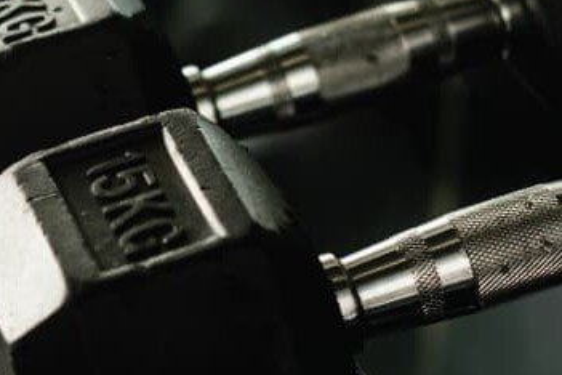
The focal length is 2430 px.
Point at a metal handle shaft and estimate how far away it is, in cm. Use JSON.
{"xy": [359, 56], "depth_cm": 85.1}
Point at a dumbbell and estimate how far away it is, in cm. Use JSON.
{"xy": [114, 64], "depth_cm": 78.6}
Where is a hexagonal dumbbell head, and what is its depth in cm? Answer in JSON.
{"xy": [157, 356], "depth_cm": 68.9}
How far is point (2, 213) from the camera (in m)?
0.730
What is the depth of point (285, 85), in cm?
85.2
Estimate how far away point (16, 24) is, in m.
0.793
